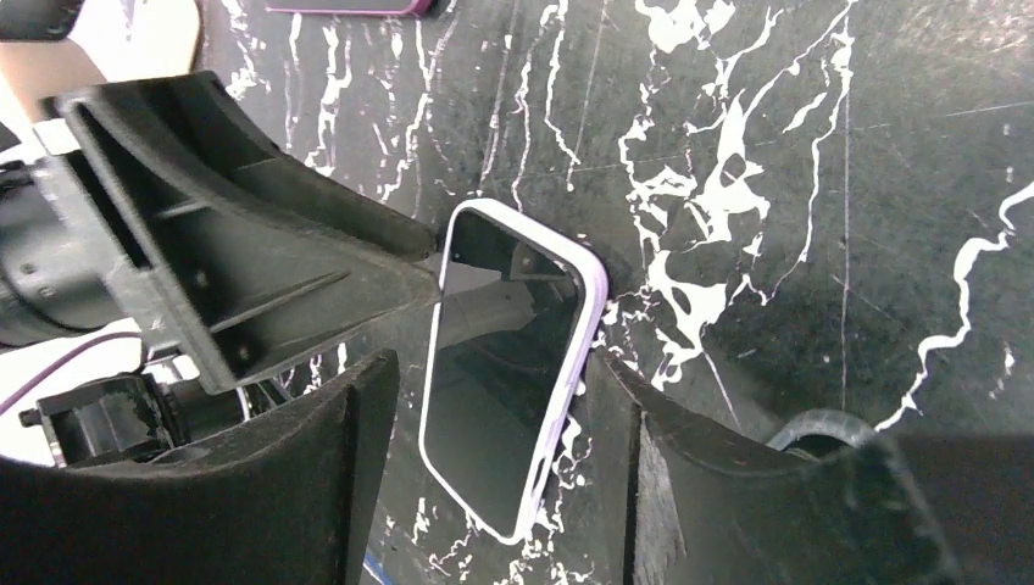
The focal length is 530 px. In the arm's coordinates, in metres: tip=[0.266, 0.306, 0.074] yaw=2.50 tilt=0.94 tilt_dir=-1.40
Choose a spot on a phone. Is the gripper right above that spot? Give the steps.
Phone: at (522, 279)
Going straight down, the gripper lands at: (594, 319)
Error right in the picture ~ -0.034 m
Error up in the picture ~ 0.008 m
Picture right, in the arm's axes = (cos(yaw), sin(yaw)) = (cos(2.50), sin(2.50)) = (-0.801, 0.598)
Picture up, in the arm's axes = (-sin(yaw), cos(yaw)) = (-0.598, -0.801)
Move = error right * picture right + error up * picture up = -0.034 * (-0.801, 0.598) + 0.008 * (-0.598, -0.801) = (0.022, -0.027) m
New position = tip + move = (0.266, 0.306) + (0.022, -0.027) = (0.288, 0.279) m
Length of the move = sqrt(0.022**2 + (-0.027)**2) = 0.035 m
Lined up (within 0.02 m)? 0.035 >= 0.02, so no
